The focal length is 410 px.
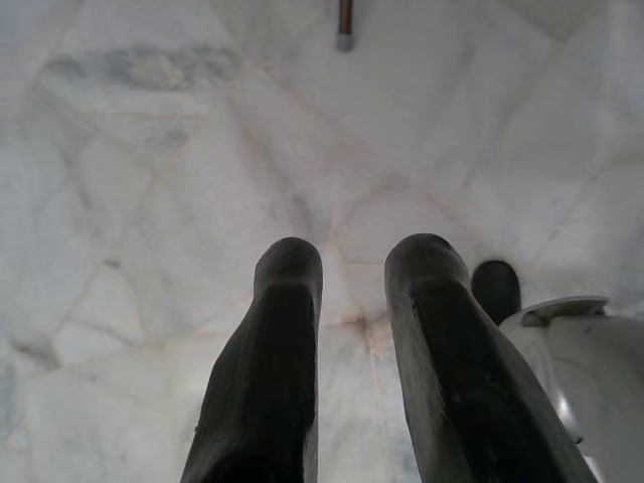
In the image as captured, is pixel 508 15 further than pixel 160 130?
No

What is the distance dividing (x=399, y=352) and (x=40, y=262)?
76.8 centimetres

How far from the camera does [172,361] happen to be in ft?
2.11

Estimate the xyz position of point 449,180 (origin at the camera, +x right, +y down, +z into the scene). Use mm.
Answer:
(169, -82, 563)

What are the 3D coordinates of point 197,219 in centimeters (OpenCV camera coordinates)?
(-19.5, -3.2, 62.5)

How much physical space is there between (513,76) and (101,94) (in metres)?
0.61

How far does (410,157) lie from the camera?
1.869 ft

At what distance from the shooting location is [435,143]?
564 millimetres

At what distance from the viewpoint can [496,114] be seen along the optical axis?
552 mm

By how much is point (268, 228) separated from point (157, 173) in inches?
7.75

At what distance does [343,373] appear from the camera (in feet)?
1.96

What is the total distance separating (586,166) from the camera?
53.8 cm

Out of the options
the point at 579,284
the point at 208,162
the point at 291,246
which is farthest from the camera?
the point at 208,162

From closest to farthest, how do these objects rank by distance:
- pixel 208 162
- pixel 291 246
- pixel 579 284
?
pixel 291 246, pixel 579 284, pixel 208 162

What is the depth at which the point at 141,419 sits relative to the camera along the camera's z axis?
655 mm

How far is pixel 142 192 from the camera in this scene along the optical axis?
639mm

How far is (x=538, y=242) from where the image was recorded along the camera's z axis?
0.55 meters

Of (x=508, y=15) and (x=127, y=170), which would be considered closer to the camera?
(x=508, y=15)

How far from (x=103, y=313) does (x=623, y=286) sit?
762 mm

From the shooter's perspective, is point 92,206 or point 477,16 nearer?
point 477,16

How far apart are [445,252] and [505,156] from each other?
0.52 m

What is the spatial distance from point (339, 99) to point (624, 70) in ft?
1.21

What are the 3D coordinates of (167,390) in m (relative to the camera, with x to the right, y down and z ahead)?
(-0.250, 0.237, 0.645)
